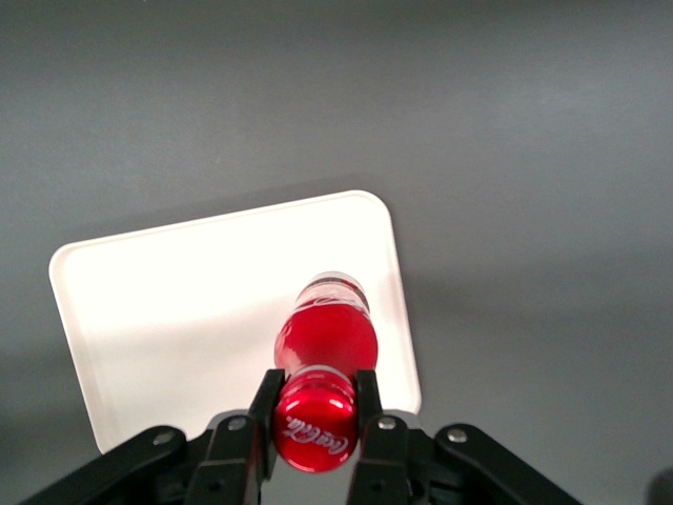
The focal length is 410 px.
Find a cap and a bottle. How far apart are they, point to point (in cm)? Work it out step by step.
Cap: pixel (317, 415), depth: about 11.9 cm
Bottle: pixel (326, 342), depth: about 15.8 cm
Difference in the image plane: about 1.3 cm
Depth difference = 15.8 - 11.9 = 3.9 cm
Distance = sqrt(difference in the image plane^2 + depth difference^2) = sqrt(1.3^2 + 3.9^2) = 4.1 cm
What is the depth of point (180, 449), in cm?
10.4
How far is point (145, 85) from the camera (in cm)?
39.2
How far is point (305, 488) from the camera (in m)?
0.438
